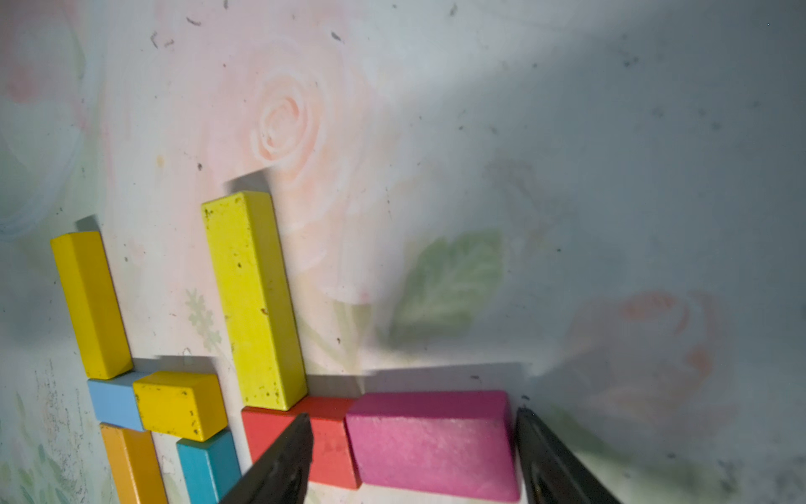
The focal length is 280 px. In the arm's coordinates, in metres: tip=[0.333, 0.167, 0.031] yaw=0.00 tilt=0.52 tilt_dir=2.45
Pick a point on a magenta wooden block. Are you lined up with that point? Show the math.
Magenta wooden block: at (432, 442)
Where the gripper would land: (412, 408)
Offset right in the image ~ 0.008 m
Offset up in the image ~ -0.008 m
Image right, in the arm's axes = (cos(yaw), sin(yaw)) = (cos(0.00), sin(0.00)) = (1.000, 0.000)
Image up, in the arm's axes = (-sin(yaw), cos(yaw)) = (0.000, 1.000)
Move = offset right * image right + offset up * image up = 0.008 * (1.000, 0.000) + (-0.008) * (0.000, 1.000) = (0.008, -0.008) m
New position = tip + move = (0.333, 0.167) + (0.008, -0.008) = (0.341, 0.159) m
Length of the move = sqrt(0.008**2 + (-0.008)**2) = 0.011 m
Lined up (within 0.02 m)? 0.011 < 0.02, so yes
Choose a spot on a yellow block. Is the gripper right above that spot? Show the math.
Yellow block: at (79, 254)
Where the gripper would land: (412, 408)
Offset right in the image ~ -0.225 m
Offset up in the image ~ 0.040 m
Image right, in the arm's axes = (cos(yaw), sin(yaw)) = (cos(0.00), sin(0.00)) = (1.000, 0.000)
Image up, in the arm's axes = (-sin(yaw), cos(yaw)) = (0.000, 1.000)
Move = offset right * image right + offset up * image up = -0.225 * (1.000, 0.000) + 0.040 * (0.000, 1.000) = (-0.225, 0.040) m
New position = tip + move = (0.333, 0.167) + (-0.225, 0.040) = (0.108, 0.207) m
Length of the move = sqrt((-0.225)**2 + 0.040**2) = 0.229 m
Lined up (within 0.02 m)? 0.229 >= 0.02, so no
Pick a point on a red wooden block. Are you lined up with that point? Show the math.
Red wooden block: at (334, 469)
Where the gripper would land: (412, 408)
Offset right in the image ~ -0.033 m
Offset up in the image ~ -0.033 m
Image right, in the arm's axes = (cos(yaw), sin(yaw)) = (cos(0.00), sin(0.00)) = (1.000, 0.000)
Image up, in the arm's axes = (-sin(yaw), cos(yaw)) = (0.000, 1.000)
Move = offset right * image right + offset up * image up = -0.033 * (1.000, 0.000) + (-0.033) * (0.000, 1.000) = (-0.033, -0.033) m
New position = tip + move = (0.333, 0.167) + (-0.033, -0.033) = (0.300, 0.134) m
Length of the move = sqrt((-0.033)**2 + (-0.033)**2) = 0.047 m
Lined up (within 0.02 m)? 0.047 >= 0.02, so no
